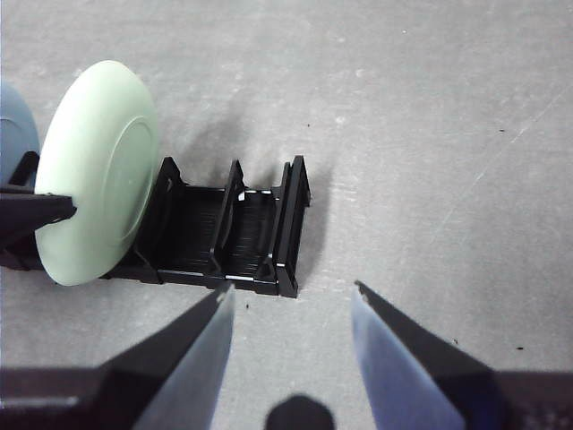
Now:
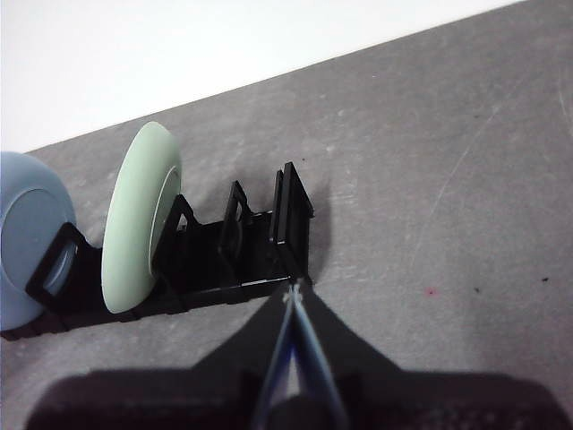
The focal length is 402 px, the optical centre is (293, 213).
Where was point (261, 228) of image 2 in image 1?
[254, 205]
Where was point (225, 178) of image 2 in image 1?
[216, 122]
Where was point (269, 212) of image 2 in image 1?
[264, 192]
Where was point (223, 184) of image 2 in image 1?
[213, 129]
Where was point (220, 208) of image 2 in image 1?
[208, 161]
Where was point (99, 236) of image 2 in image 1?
hidden
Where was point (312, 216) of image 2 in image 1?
[309, 205]
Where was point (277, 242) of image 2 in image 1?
[276, 263]
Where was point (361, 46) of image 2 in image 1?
out of view
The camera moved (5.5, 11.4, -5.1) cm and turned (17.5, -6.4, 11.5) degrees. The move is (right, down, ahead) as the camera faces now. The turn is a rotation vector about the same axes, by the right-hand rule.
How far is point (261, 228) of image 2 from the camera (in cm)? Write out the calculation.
Same point in image 1: (254, 205)
Lens distortion: small
With the camera's turn undone = (254, 205) rotated by (-17.5, 6.4, -11.5) degrees = (310, 334)
Parallax in y = 334 - 228 = 106 px
Pixels from centre = 334 - 213 = 121 px
Depth = (focal length * move down - pixels from centre * move ahead) / parallax = (402 * 11.4 - 121 * (-5.1)) / 106 = (4582.8 - (-617.1)) / 106 = 5199.9 / 106 = 49.1 cm
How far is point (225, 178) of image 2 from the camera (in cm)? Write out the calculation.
Same point in image 1: (216, 122)
Lens distortion: small
With the camera's turn undone = (216, 122) rotated by (-17.5, 6.4, -11.5) degrees = (259, 258)
Parallax in y = 258 - 178 = 80 px
Pixels from centre = 258 - 213 = 45 px
Depth = (focal length * move down - pixels from centre * move ahead) / parallax = (402 * 11.4 - 45 * (-5.1)) / 80 = (4582.8 - (-229.5)) / 80 = 4812.3 / 80 = 60.2 cm
